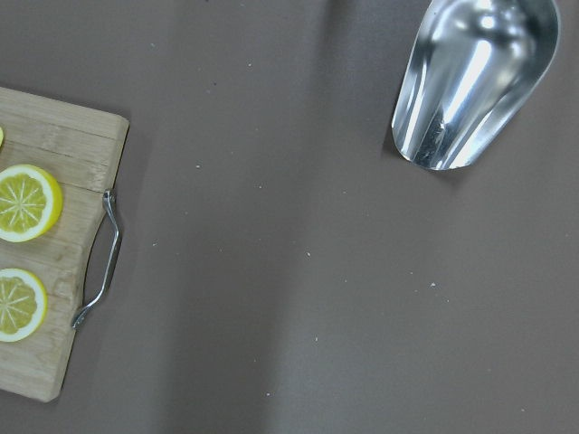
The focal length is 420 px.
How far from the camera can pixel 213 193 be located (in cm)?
35.0

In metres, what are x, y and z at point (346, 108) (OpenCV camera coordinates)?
(0.047, -0.089, 0.347)

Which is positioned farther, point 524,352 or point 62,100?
point 62,100

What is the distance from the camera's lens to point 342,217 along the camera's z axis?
34.4 cm

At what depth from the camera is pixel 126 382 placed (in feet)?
1.139

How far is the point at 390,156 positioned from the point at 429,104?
50 mm

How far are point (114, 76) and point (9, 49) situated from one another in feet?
0.324

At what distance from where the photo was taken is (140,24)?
35.8 cm

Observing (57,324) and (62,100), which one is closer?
(57,324)

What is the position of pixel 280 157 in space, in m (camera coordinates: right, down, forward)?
(-0.008, -0.048, 0.348)

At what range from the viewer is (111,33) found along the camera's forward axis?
0.359 m

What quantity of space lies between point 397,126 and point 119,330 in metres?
0.284

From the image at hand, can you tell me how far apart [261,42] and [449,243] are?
229mm

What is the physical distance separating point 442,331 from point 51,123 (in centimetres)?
36.0

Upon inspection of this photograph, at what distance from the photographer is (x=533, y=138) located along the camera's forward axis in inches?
13.31

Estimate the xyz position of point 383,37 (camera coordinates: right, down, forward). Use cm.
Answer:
(7.7, -14.8, 34.8)

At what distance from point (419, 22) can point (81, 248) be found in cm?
33.3

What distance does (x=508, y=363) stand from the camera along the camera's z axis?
333 millimetres

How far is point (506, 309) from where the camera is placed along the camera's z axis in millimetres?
334

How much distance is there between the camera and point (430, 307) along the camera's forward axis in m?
0.337
